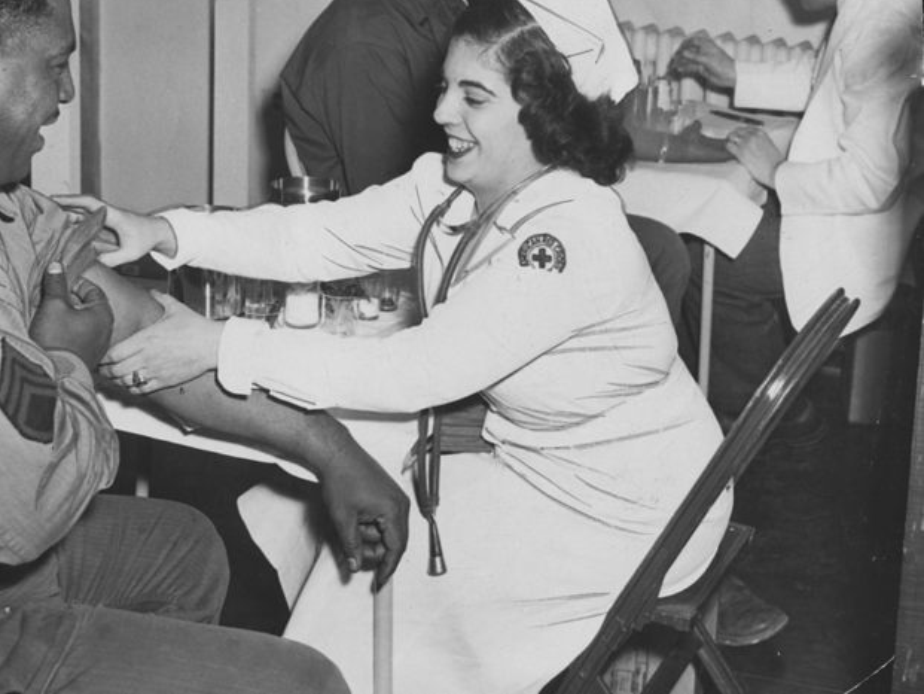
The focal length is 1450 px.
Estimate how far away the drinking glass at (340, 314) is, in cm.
234.0
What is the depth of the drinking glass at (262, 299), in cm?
246.1
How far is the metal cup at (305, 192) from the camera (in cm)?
265.0
